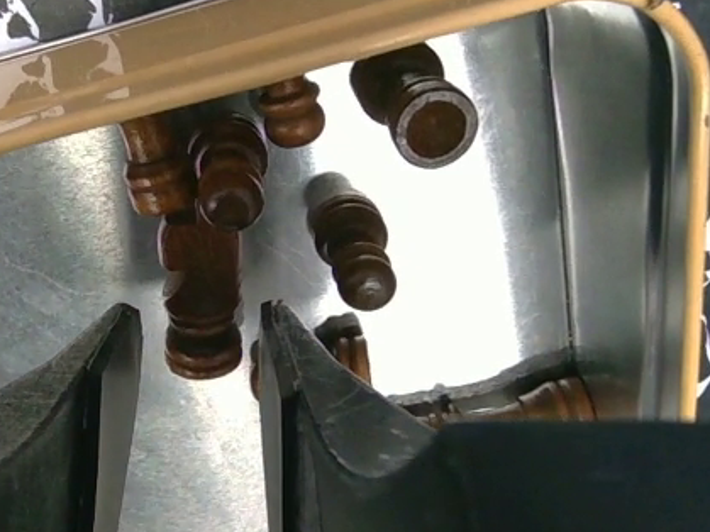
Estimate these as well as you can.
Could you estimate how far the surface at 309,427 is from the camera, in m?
about 0.084 m
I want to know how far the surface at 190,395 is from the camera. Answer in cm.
about 17.9 cm
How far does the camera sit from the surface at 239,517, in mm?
about 202 mm
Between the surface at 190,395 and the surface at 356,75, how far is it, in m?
about 0.088 m
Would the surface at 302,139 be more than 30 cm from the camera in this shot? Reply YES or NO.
NO
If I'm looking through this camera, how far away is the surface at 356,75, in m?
about 0.143 m
